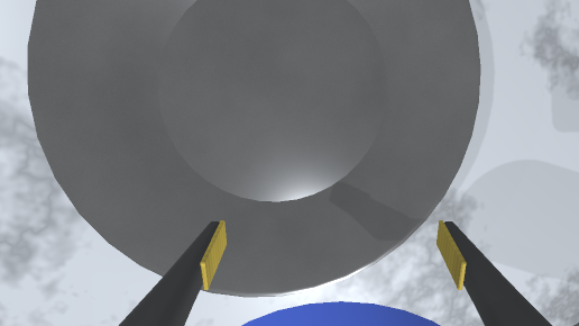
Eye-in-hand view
sideways and up-down fingertip shift to pixel 100,77 (centimetres; use signs: + is right and down):
-10.0, -4.9
wrist frame vert delta from the tool axis to the plate at 255,94 (centimetres; use signs: + is down):
-3.6
viewer distance to the plate at 255,94 (centimetres):
18.8
the plate at 255,94 left or right of hand:
left
forward gripper travel left to pixel 100,77 (centimetres):
4.4
